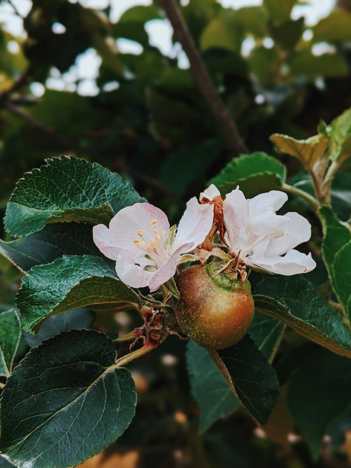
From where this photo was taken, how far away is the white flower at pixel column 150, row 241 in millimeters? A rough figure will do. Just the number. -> 251
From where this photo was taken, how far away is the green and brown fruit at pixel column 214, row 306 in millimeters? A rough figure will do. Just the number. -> 229
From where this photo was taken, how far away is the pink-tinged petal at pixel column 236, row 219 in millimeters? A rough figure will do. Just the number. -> 240
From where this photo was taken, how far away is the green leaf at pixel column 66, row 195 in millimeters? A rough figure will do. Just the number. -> 259
